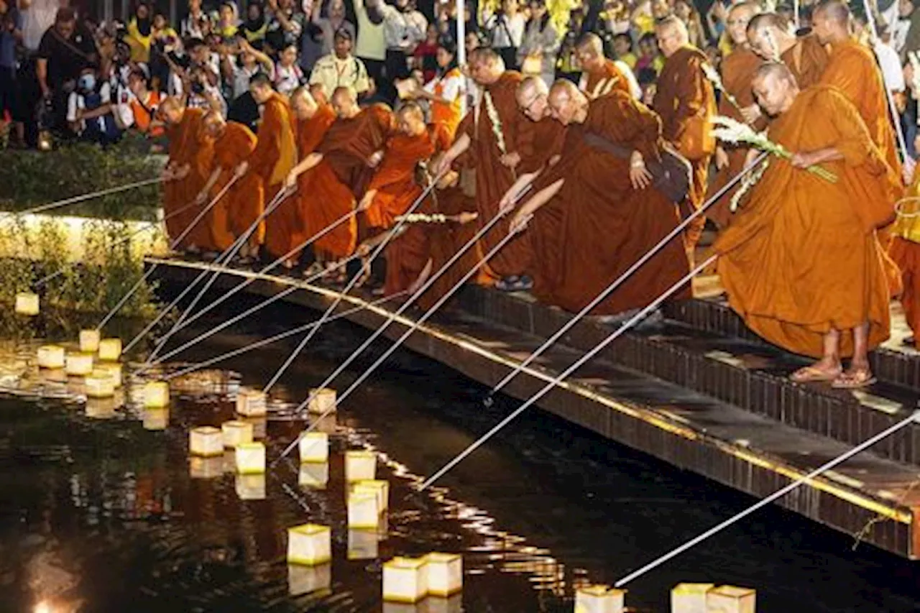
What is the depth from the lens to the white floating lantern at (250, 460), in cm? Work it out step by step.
Opposite edges: (250, 442), (250, 474)
Actual size parallel to the image plane ≈ 14.0 cm
Apparent size = 474 - 442 = 32 px
Focal length ≈ 2240 px
Distance from the camera = focal length × actual size / apparent size = 2240 × 14.0 / 32 = 980.0 cm
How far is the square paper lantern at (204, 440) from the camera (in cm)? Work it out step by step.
Opposite edges: (188, 441), (223, 441)
Actual size parallel to the image plane ≈ 15.8 cm
Apparent size = 223 - 188 = 35 px
Distance from the camera = focal length × actual size / apparent size = 2240 × 15.8 / 35 = 1011.2 cm
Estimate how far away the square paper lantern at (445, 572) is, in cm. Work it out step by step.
Opposite edges: (443, 553), (443, 596)
Actual size parallel to the image plane ≈ 14.5 cm
Apparent size = 596 - 553 = 43 px
Distance from the camera = focal length × actual size / apparent size = 2240 × 14.5 / 43 = 755.3 cm
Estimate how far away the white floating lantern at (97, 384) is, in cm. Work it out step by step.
Opposite edges: (84, 384), (115, 384)
Actual size parallel to the image plane ≈ 16.9 cm
Apparent size = 115 - 84 = 31 px
Distance from the camera = focal length × actual size / apparent size = 2240 × 16.9 / 31 = 1221.2 cm
